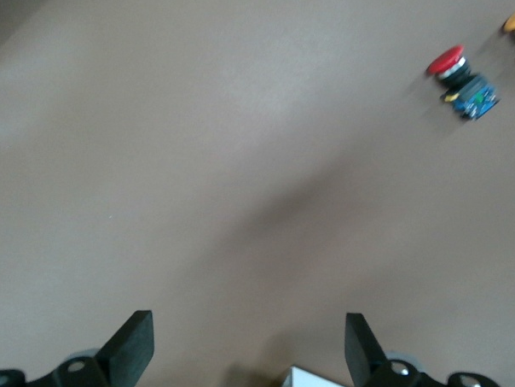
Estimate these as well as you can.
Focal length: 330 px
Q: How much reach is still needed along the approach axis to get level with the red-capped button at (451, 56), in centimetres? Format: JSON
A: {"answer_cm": 21.1}
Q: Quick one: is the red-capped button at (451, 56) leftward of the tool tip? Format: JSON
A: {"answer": false}
